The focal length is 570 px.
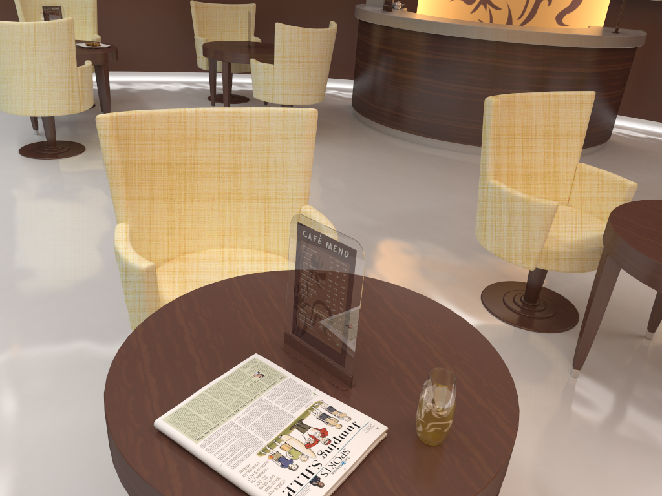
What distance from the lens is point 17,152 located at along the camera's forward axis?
4.41m

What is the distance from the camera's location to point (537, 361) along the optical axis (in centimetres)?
248

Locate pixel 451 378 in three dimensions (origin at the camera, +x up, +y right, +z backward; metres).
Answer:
(-0.24, 0.22, -1.05)

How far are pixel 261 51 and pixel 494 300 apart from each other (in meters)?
3.63

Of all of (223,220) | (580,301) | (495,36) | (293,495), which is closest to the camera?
(293,495)

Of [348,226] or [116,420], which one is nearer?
[116,420]

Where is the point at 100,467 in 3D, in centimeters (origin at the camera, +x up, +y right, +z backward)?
(-69, -73, -181)

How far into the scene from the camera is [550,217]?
7.66 feet

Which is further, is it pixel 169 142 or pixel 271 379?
pixel 169 142

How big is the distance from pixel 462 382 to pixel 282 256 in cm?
109

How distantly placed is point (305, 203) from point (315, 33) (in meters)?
3.08

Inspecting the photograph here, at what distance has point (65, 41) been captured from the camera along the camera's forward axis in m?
3.94

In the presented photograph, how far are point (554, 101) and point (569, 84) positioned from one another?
2.51 metres

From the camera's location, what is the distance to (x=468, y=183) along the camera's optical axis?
4524 millimetres

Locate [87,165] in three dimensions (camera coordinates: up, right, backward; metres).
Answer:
(0.61, -1.81, -4.27)

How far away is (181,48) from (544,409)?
647 cm

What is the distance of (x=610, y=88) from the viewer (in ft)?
17.2

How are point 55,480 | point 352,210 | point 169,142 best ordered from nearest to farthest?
point 55,480 < point 169,142 < point 352,210

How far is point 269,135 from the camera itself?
81.6 inches

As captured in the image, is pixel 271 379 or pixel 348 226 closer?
pixel 271 379

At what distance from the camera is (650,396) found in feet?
7.61

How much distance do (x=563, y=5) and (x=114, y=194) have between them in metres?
7.23

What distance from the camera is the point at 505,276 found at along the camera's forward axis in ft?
10.4
